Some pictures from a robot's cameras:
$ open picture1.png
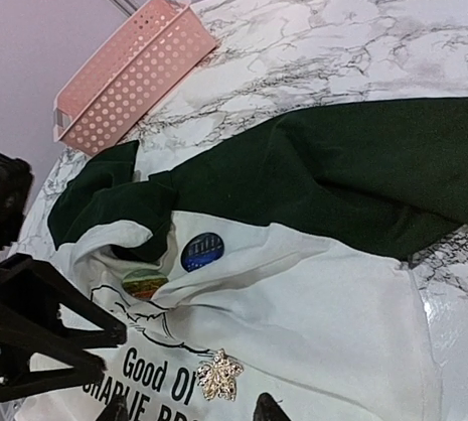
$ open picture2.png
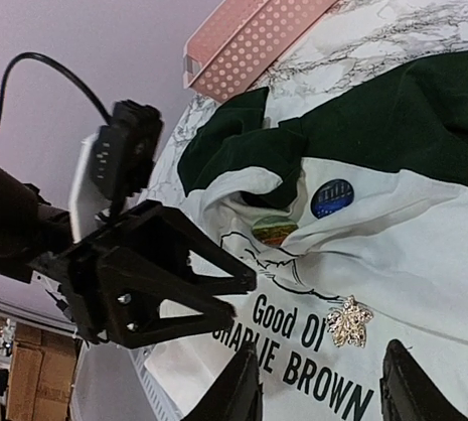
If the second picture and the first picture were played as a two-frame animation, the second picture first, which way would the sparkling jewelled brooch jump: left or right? left
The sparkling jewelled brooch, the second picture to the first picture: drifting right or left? left
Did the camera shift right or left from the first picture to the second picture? left
